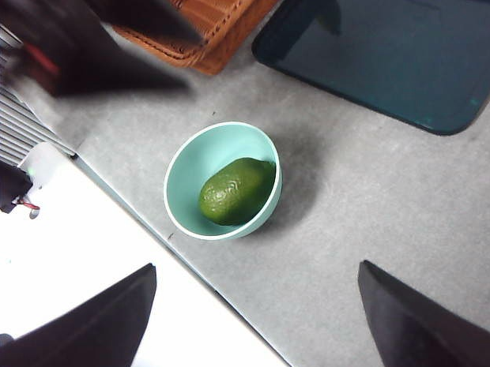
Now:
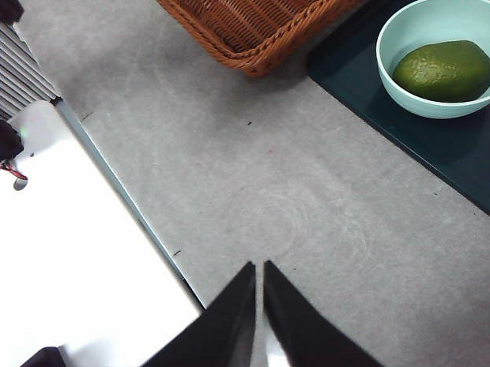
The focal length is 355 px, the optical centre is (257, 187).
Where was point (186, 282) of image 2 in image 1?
[182, 258]
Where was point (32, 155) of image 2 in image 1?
[40, 187]
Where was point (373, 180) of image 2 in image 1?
[325, 131]
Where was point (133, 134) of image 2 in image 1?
[119, 149]
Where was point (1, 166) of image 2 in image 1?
[17, 202]
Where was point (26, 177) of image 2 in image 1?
[38, 207]
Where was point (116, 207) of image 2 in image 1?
[115, 212]
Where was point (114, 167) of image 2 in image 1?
[108, 180]
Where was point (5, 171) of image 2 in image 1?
[21, 205]
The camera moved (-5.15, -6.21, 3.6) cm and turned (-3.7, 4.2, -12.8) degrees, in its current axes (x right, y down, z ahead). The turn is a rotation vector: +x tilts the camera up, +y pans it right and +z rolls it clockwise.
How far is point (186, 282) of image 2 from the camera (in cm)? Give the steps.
Same point in image 1: (182, 258)
Lens distortion: small
Without the rotation = (182, 258) rotated by (3.7, -4.2, 12.8) degrees = (144, 214)
Disparity in y = 214 - 282 = -68 px
Pixels from centre = 214 - 187 = 27 px
Depth = (focal length * move down - pixels from centre * move ahead) / disparity = (355 * (-6.21) - 27 * 3.6) / (-68) = (-2204.55 - 97.2) / (-68) = -2301.75 / (-68) = 33.8 cm
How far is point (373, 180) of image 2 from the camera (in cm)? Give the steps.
Same point in image 1: (325, 131)
Lens distortion: small
Without the rotation = (325, 131) rotated by (3.7, -4.2, 12.8) degrees = (312, 122)
Disparity in x = 312 - 373 = -61 px
Pixels from centre = 312 - 257 = 55 px
Depth = (focal length * move right - pixels from centre * move ahead) / disparity = (355 * (-5.15) - 55 * 3.6) / (-61) = (-1828.25 - 198) / (-61) = -2026.25 / (-61) = 33.2 cm
